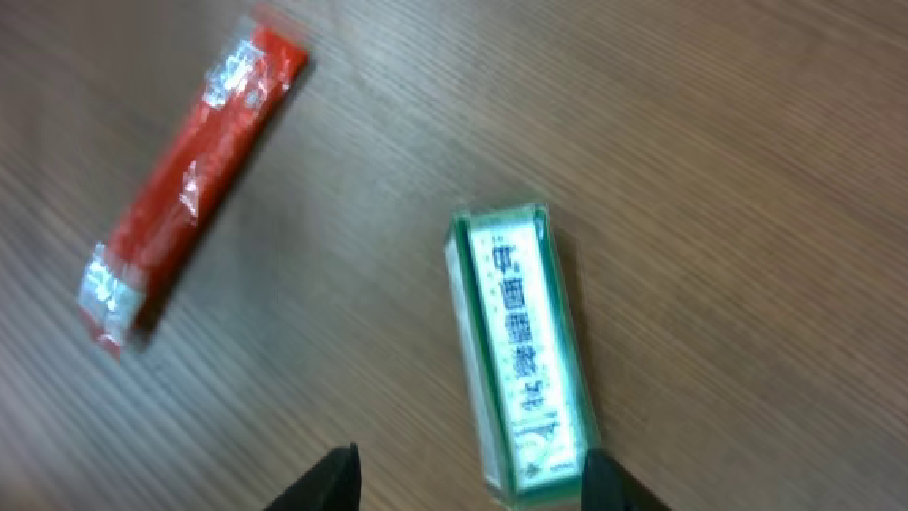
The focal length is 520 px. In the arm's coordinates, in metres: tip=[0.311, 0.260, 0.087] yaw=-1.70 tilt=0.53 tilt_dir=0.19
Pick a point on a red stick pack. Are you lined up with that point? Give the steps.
Red stick pack: pixel (135, 261)
Where the gripper would land: (508, 409)
Error right in the picture: about -0.160 m
Error up in the picture: about 0.050 m
Picture right, in the arm's axes = (cos(yaw), sin(yaw)) = (cos(-1.70), sin(-1.70)) = (-0.129, -0.992)
Picture up, in the arm's axes = (-sin(yaw), cos(yaw)) = (0.992, -0.129)
Move = error right * picture right + error up * picture up = -0.160 * (-0.129, -0.992) + 0.050 * (0.992, -0.129) = (0.070, 0.152) m
Target = tip + move = (0.311, 0.260) + (0.070, 0.152) = (0.381, 0.412) m
Distance to move = sqrt(0.070^2 + 0.152^2) = 0.167 m
Lined up (within 0.02 m)? 0.167 >= 0.02, so no
